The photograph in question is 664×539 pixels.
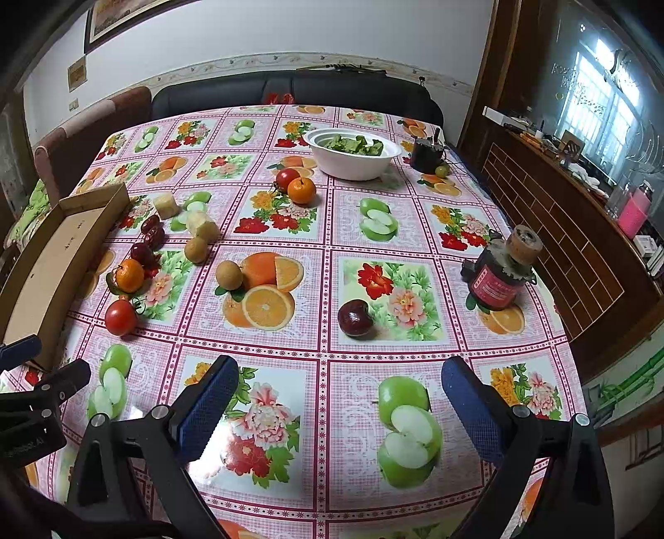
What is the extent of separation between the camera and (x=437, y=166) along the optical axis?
1.348 ft

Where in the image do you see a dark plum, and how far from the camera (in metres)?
(355, 317), 0.195 metres

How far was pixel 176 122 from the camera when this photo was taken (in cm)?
40.3

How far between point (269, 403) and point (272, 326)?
0.214 ft

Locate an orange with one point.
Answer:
(301, 190)

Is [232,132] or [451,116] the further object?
[451,116]

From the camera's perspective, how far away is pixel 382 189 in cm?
35.6

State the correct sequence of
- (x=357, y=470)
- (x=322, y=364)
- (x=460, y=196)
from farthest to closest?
(x=460, y=196) → (x=322, y=364) → (x=357, y=470)

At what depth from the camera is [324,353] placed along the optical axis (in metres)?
0.19

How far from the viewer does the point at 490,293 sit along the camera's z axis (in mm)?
223

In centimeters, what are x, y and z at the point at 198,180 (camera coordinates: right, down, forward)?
(-22.1, -16.6, 33.5)

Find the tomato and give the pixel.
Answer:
(120, 317)

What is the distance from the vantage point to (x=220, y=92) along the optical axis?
1.05 metres

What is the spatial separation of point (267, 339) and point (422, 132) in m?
0.57

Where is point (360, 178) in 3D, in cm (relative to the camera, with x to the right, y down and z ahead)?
(3.1, -15.4, 34.7)

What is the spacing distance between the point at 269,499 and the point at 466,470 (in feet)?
0.46

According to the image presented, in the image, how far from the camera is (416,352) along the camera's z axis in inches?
7.92

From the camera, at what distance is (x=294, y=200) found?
0.992 ft

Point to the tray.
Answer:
(50,265)

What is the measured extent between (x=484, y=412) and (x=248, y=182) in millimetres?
377

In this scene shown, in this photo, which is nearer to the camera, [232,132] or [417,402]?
[417,402]

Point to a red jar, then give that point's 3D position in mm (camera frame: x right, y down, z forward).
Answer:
(500, 276), at (152, -8, 206)
